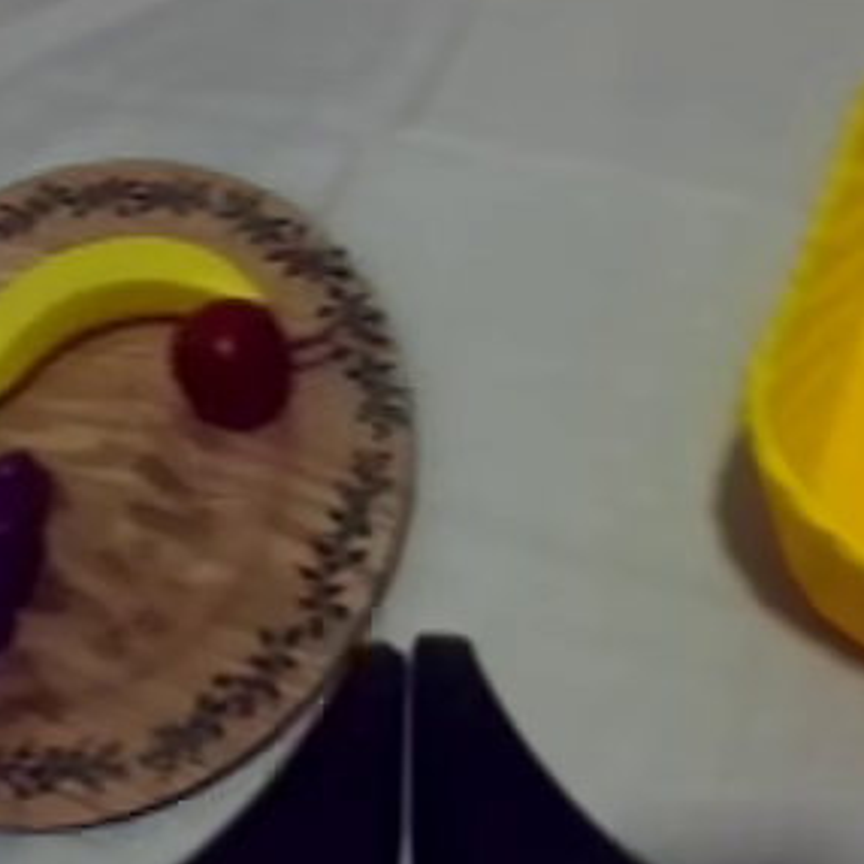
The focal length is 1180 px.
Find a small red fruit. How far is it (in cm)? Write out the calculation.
Pixel: (234, 354)
Endpoints: (232, 300), (232, 430)
Size in pixels = 430 - 300 = 130 px
Real size ~ 5.3 cm
Depth = focal length * real size / size in pixels = 1180 * 5.3 / 130 = 48.1 cm
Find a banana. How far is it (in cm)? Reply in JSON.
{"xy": [134, 276], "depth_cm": 47.5}
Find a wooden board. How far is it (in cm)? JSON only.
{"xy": [225, 533], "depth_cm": 45.1}
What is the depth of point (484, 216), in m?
0.511
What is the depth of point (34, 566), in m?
0.446
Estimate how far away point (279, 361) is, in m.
0.455
